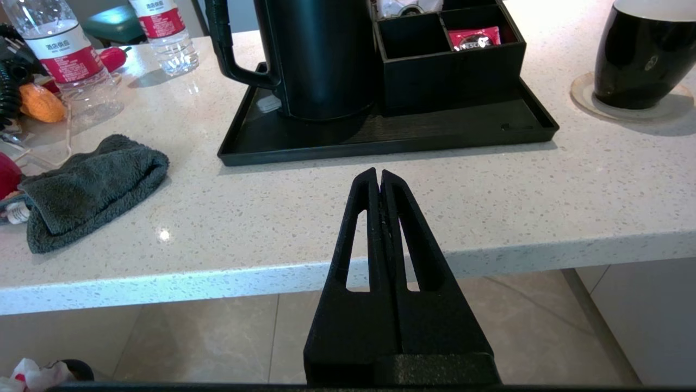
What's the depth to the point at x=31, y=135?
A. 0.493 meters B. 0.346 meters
A
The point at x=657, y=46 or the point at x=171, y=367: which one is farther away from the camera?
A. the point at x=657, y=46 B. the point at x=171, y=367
B
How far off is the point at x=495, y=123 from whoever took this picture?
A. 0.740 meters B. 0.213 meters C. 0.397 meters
C
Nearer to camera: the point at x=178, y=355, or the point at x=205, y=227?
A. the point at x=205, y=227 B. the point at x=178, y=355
A
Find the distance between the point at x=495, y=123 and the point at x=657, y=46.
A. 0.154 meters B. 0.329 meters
A
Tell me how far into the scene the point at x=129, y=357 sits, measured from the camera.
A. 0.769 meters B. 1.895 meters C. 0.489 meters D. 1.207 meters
D
